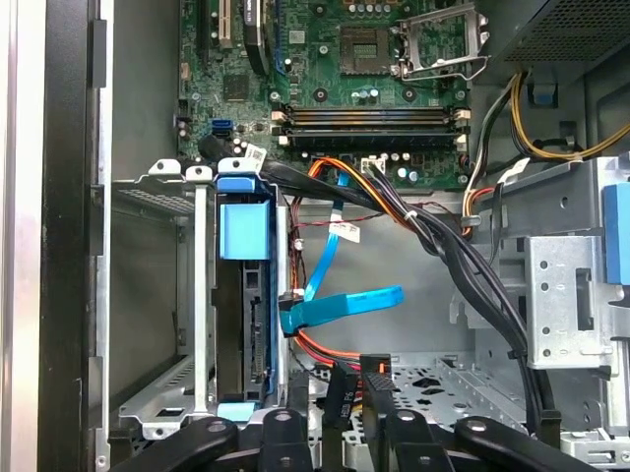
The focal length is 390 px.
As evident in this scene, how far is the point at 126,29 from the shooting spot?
0.728ft

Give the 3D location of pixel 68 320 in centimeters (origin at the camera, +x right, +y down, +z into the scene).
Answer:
(-10.4, 3.4, 16.5)

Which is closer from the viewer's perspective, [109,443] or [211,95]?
[109,443]

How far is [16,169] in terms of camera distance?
0.35 m

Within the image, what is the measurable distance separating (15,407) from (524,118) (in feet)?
1.31

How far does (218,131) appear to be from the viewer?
0.32m

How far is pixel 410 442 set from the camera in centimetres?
9.9

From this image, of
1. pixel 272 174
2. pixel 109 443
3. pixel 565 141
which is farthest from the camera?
pixel 565 141

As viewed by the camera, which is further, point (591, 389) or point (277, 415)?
point (591, 389)

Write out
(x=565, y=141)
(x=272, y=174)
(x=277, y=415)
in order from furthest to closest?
(x=565, y=141) > (x=272, y=174) > (x=277, y=415)

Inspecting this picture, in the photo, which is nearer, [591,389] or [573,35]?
[591,389]

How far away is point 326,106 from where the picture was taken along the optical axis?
32.8 cm

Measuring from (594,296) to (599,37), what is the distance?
202mm

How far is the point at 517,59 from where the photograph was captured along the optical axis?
0.973 ft

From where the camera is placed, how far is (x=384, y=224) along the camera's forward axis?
0.34m

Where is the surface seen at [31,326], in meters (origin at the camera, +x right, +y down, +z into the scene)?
(-0.121, 0.037, 0.166)

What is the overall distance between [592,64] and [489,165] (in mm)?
106

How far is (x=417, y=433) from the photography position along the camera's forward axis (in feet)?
0.34

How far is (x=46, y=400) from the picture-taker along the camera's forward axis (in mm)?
163

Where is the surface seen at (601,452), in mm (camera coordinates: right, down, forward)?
(128, 94, 171)

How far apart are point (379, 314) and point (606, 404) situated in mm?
179

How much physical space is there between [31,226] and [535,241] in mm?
389

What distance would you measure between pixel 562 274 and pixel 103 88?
22.6 centimetres
